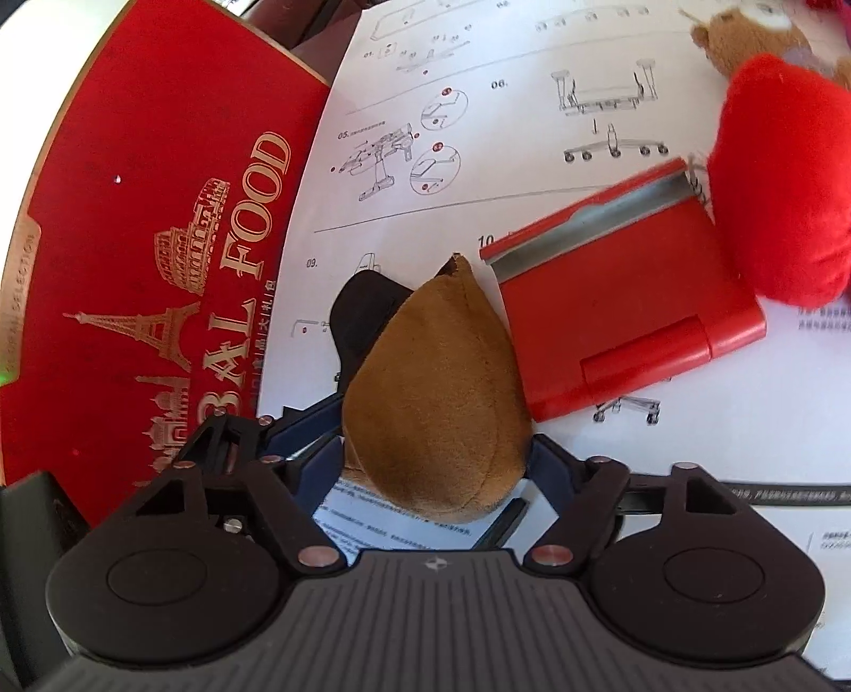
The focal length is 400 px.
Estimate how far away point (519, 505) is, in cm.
15.5
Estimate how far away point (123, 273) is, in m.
0.180
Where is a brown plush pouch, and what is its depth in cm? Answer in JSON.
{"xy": [435, 417], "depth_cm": 13.6}
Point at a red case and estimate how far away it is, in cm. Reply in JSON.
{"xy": [618, 311], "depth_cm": 13.7}
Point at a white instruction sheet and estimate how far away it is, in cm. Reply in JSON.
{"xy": [471, 118], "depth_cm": 20.5}
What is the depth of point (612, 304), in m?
0.139
